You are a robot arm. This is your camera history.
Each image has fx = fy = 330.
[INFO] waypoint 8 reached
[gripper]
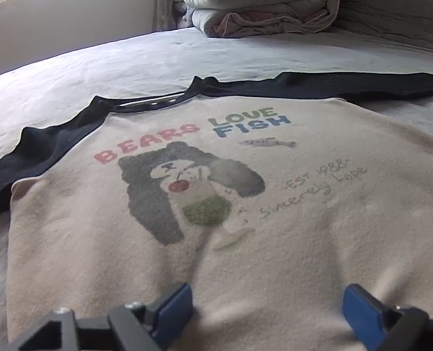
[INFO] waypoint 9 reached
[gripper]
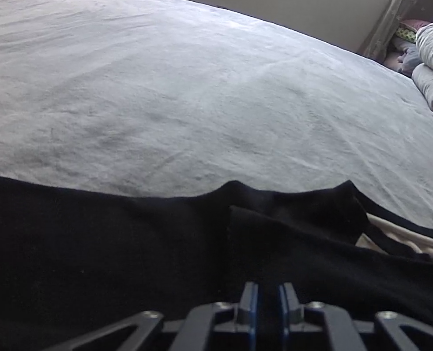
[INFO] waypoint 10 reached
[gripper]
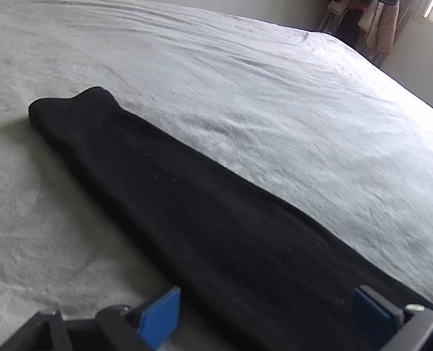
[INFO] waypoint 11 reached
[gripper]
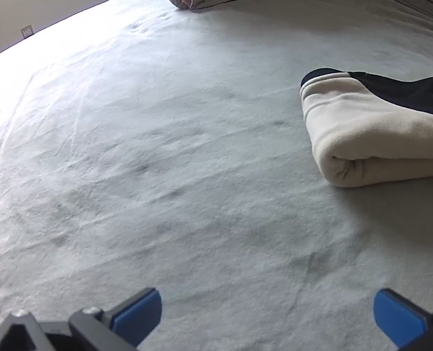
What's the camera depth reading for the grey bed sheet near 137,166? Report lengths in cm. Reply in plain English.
The depth is 39.5 centimetres.
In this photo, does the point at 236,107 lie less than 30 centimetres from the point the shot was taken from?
no
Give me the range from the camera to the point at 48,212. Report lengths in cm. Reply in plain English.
The depth is 37.8 centimetres.
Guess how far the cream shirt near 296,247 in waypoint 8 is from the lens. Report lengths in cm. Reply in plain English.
The camera is 17.6 centimetres from the cream shirt near 296,247 in waypoint 8.
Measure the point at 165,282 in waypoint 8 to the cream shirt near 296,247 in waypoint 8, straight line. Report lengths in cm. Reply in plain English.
Looks like 7.4 centimetres.
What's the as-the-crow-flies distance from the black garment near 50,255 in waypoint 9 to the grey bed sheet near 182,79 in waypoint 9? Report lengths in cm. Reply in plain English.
About 32.4 centimetres, straight-line.
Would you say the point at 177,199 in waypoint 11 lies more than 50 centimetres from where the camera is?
no
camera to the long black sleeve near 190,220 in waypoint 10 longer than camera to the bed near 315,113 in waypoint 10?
no
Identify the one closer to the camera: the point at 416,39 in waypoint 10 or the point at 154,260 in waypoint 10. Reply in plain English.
the point at 154,260 in waypoint 10
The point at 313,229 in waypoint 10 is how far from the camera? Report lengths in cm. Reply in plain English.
22.6 centimetres, roughly.
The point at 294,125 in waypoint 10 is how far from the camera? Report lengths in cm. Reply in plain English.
The point at 294,125 in waypoint 10 sits about 38.5 centimetres away.
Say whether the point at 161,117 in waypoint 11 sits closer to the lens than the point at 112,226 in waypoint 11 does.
no
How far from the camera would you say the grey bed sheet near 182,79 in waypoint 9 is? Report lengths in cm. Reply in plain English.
Estimated at 43.6 centimetres.
